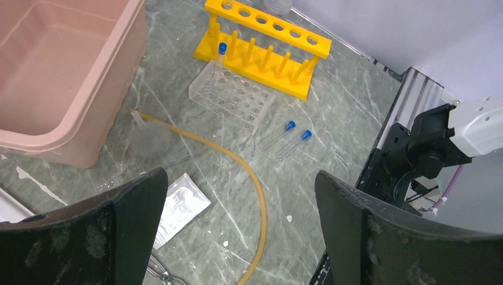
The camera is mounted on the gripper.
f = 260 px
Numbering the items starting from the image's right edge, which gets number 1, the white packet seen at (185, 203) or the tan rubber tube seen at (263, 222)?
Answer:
the tan rubber tube
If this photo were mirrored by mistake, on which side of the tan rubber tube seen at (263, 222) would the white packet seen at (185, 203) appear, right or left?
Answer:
right
